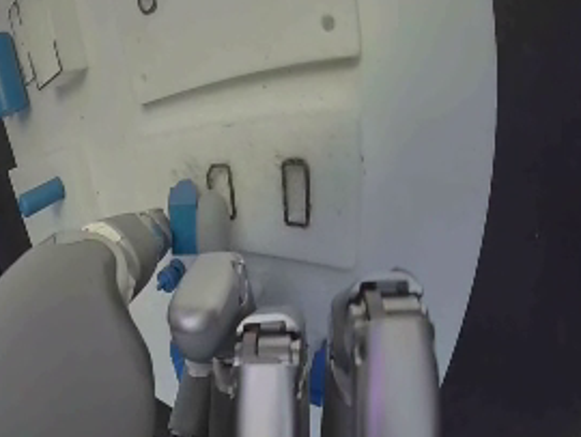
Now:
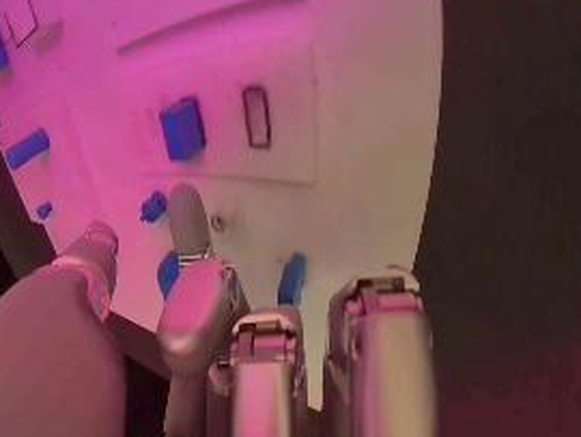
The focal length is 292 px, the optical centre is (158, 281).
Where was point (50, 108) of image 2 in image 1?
[68, 158]
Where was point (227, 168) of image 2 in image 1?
[257, 245]
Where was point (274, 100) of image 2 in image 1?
[316, 175]
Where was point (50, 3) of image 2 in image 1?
[76, 47]
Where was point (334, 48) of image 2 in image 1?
[383, 123]
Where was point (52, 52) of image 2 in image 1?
[75, 100]
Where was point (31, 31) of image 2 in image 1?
[54, 74]
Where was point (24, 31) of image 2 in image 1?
[47, 73]
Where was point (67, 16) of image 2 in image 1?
[93, 63]
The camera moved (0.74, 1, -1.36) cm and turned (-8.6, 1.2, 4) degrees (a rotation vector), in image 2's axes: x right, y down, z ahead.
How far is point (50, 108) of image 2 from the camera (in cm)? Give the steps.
Match in image 1: (68, 158)
Lens distortion: too large to triangulate
Depth ~ 20.9 cm
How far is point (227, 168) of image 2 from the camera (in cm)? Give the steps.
Match in image 1: (257, 245)
Lens distortion: too large to triangulate
Depth ~ 14.8 cm
